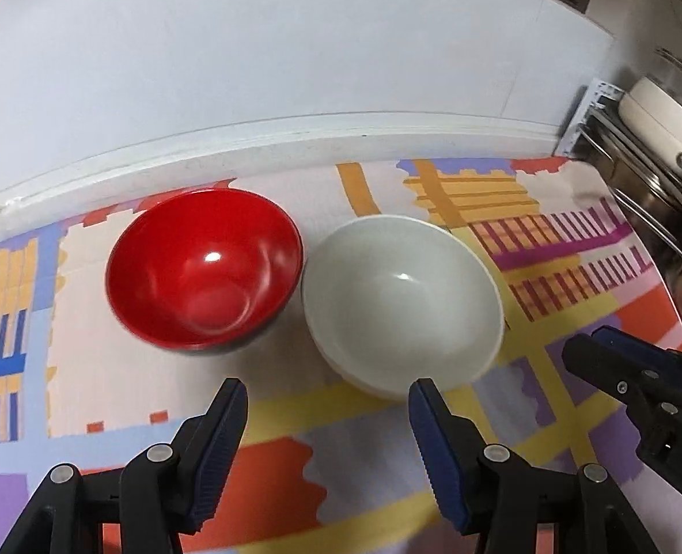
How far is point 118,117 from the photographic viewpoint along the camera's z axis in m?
0.230

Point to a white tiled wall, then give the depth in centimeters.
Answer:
(246, 76), 25.4 centimeters

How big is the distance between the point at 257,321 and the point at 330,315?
0.064 m

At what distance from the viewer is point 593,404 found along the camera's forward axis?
22.7 cm

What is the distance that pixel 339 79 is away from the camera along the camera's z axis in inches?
11.27

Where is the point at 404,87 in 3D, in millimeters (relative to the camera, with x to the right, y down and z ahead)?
(64, -190, 314)

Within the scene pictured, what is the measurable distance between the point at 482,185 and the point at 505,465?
0.357m

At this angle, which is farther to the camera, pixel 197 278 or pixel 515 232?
pixel 515 232

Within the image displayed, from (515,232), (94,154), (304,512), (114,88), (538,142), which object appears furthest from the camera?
(538,142)

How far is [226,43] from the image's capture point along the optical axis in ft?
0.731

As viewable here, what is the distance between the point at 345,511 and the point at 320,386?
0.081 meters

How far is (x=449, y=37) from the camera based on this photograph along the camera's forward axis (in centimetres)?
27.5

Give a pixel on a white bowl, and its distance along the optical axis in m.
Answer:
[401,302], 0.250 m

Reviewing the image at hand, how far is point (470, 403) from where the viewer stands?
0.220 meters

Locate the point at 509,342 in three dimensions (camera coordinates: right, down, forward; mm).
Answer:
(134, 50, 255)

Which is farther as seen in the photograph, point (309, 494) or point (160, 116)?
point (160, 116)

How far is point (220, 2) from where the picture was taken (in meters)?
0.193

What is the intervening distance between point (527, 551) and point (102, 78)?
338 millimetres

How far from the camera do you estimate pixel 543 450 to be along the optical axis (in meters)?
0.202
